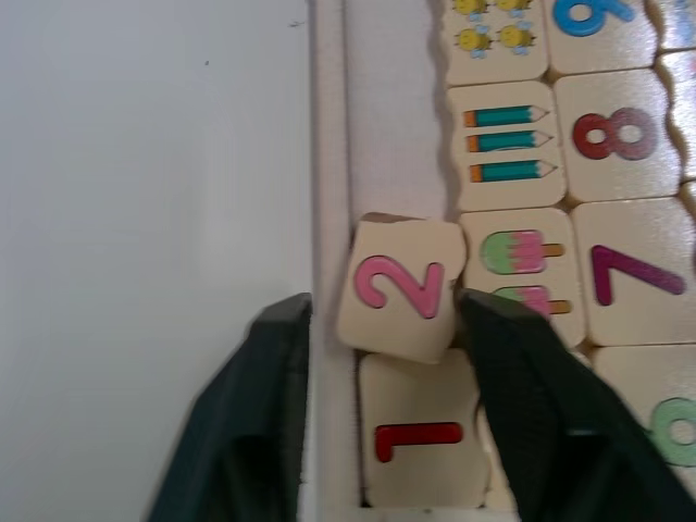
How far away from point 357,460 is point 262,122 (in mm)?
99

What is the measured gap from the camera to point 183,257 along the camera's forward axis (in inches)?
4.90

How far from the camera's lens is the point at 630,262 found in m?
0.10

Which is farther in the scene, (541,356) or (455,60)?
(455,60)

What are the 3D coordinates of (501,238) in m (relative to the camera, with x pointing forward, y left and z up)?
(0.111, -0.040, 0.006)

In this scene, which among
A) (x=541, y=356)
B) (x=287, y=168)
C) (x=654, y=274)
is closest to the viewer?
(x=541, y=356)

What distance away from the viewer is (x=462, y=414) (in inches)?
4.08

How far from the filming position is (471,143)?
116 millimetres

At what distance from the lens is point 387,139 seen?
0.12 metres

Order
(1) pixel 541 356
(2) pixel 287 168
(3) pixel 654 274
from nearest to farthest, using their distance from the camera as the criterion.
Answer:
(1) pixel 541 356, (3) pixel 654 274, (2) pixel 287 168

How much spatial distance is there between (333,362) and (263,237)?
0.132 feet

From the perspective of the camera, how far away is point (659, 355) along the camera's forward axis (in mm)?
101

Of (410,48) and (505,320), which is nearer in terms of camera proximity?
(505,320)

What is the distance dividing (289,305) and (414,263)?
1.42 inches

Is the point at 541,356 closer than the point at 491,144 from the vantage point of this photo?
Yes

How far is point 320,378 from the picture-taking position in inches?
4.43

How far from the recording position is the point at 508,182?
11.3 cm

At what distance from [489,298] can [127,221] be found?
0.347 ft

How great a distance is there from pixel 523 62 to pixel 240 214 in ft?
0.30

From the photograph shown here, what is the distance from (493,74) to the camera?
0.391 ft

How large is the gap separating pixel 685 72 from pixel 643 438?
10.5 centimetres

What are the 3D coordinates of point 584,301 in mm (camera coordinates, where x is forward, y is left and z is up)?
(105, -59, -10)

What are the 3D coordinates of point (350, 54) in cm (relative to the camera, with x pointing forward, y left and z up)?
(12.9, -0.1, 6.2)
